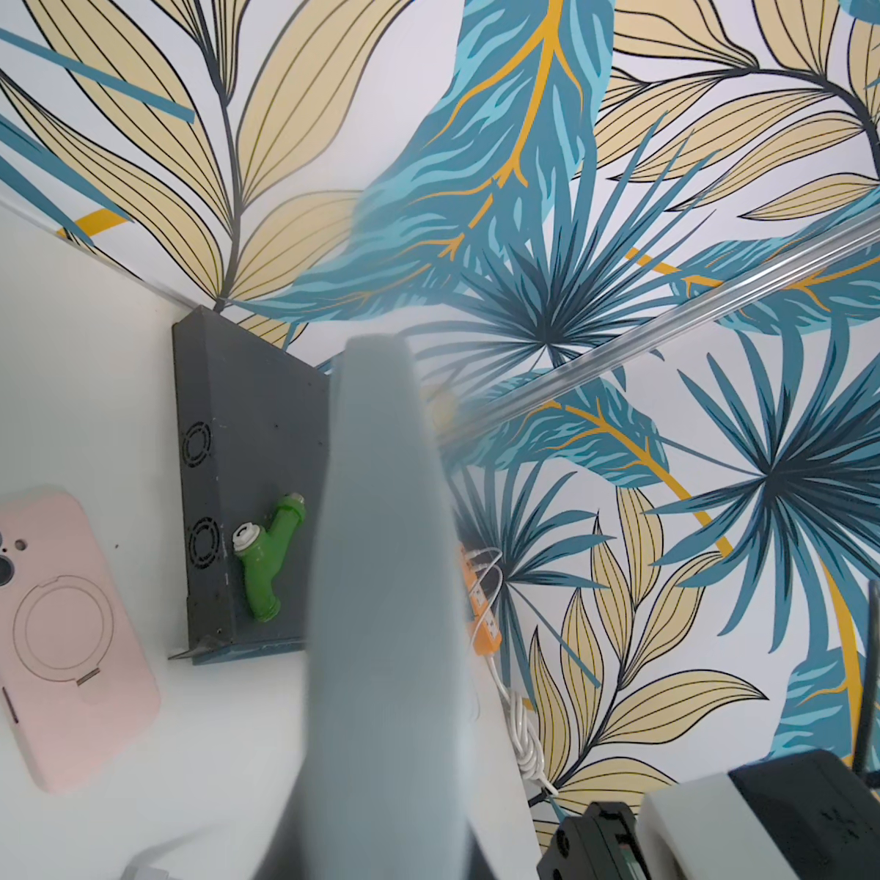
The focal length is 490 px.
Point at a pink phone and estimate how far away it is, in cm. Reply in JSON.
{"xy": [26, 563], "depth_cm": 28.6}
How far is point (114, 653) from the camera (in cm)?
30.8
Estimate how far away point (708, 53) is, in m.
0.438
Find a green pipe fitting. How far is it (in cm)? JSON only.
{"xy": [261, 545], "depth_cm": 36.9}
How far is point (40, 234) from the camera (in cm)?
39.3
